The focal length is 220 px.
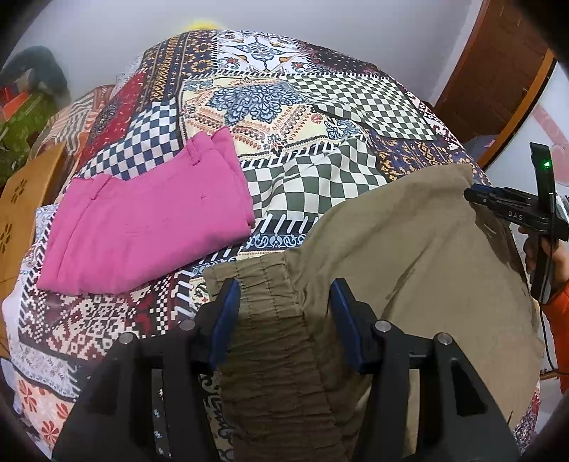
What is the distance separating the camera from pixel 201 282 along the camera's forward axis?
137 mm

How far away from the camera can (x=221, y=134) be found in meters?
0.228

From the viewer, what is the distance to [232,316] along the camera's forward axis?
0.093m

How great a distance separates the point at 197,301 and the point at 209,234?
46mm

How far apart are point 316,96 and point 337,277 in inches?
10.86

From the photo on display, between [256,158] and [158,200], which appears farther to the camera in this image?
[256,158]

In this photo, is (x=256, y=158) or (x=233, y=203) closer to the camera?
(x=233, y=203)

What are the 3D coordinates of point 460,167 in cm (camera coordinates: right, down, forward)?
(24.5, -8.6, 22.5)

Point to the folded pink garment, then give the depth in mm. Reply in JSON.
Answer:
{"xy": [142, 220], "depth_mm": 170}

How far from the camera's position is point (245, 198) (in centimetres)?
17.1

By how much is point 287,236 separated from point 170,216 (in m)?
0.102

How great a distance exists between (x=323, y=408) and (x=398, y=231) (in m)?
0.134

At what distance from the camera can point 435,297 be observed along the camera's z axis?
13.1 cm

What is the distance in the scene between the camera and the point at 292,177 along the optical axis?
0.560 ft

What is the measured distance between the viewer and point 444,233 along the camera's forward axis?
16.5 cm

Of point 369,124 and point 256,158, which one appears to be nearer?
point 256,158

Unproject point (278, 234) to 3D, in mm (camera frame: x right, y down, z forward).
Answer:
(-5, 4, 141)

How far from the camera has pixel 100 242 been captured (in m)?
0.153
